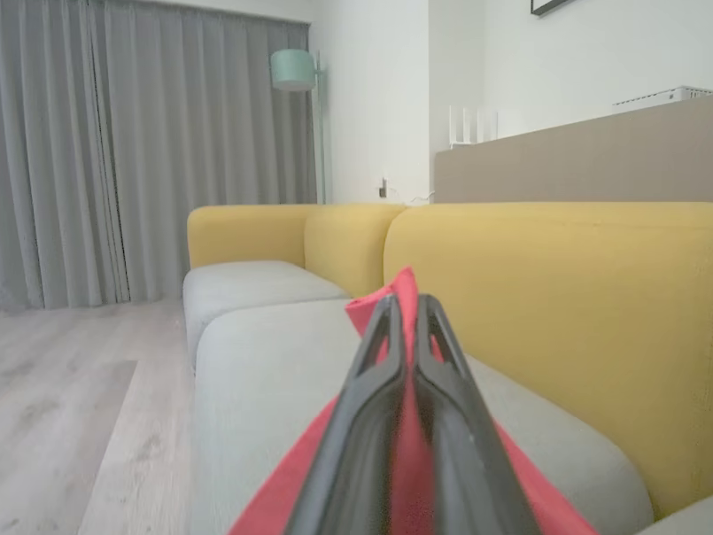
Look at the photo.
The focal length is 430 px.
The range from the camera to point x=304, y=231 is 263 cm.
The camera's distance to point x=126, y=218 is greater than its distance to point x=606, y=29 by 191 cm.
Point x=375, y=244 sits 160 cm from the camera.
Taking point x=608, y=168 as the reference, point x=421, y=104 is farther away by 88 cm.
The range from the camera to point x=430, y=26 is 173 cm.
